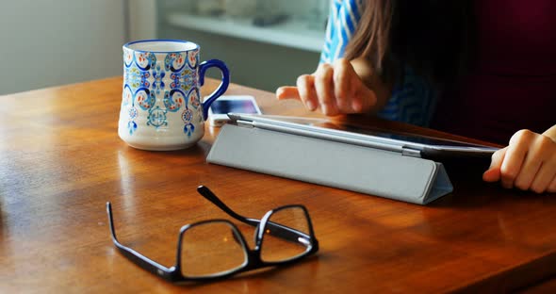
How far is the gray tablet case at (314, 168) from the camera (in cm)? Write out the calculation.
Edge pixels: (215, 140), (452, 188)
Actual size ≈ 26.7 cm
Size in pixels = √((452 - 215)² + (188 - 140)²) = 242 px
Focal length ≈ 1210 px
Depth = focal length · actual size / size in pixels = 1210 · 26.7 / 242 = 133.5 cm
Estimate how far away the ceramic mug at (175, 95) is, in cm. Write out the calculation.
Edge pixels: (122, 83), (229, 83)
Actual size ≈ 12.5 cm
Size in pixels = 229 - 122 = 107 px
Depth = focal length · actual size / size in pixels = 1210 · 12.5 / 107 = 141.4 cm
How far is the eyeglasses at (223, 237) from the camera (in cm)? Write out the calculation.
Edge pixels: (116, 248), (310, 215)
Actual size ≈ 18.8 cm
Size in pixels = √((310 - 116)² + (248 - 215)²) = 197 px
Depth = focal length · actual size / size in pixels = 1210 · 18.8 / 197 = 115.5 cm
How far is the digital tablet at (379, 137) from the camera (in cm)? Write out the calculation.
Edge pixels: (227, 115), (486, 155)
Actual size ≈ 29.3 cm
Size in pixels = √((486 - 227)² + (155 - 115)²) = 262 px
Depth = focal length · actual size / size in pixels = 1210 · 29.3 / 262 = 135.3 cm
